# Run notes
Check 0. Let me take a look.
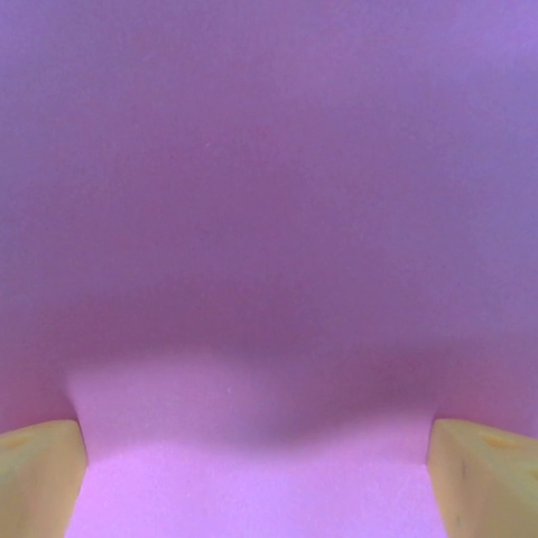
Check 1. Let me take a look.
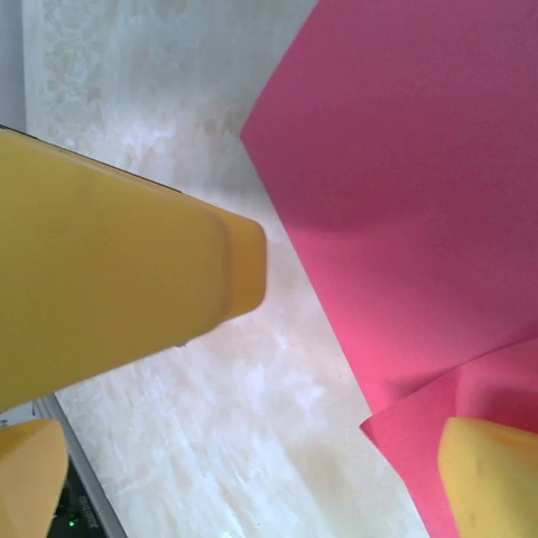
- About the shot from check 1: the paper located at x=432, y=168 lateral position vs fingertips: Right: 4.1 centimetres.
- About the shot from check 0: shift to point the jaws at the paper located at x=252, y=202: Left: 0.1 centimetres, up: 5.0 centimetres.
